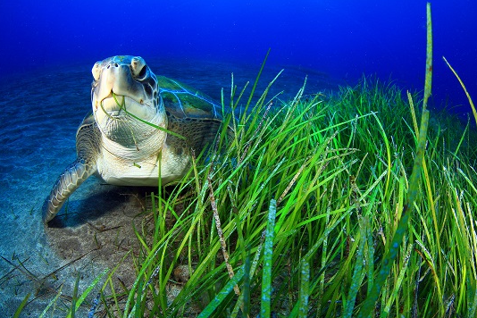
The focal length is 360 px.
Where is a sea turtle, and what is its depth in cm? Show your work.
Location: (137, 130)
Edge pixels: (42, 211), (197, 91)
Size in pixels = √((197 - 42)² + (211 - 91)²) = 196 px
Actual size ≈ 46.0 cm
Depth = focal length × actual size / size in pixels = 360 × 46.0 / 196 = 84.5 cm
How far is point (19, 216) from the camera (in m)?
0.90
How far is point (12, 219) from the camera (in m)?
0.89
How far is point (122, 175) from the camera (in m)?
0.86
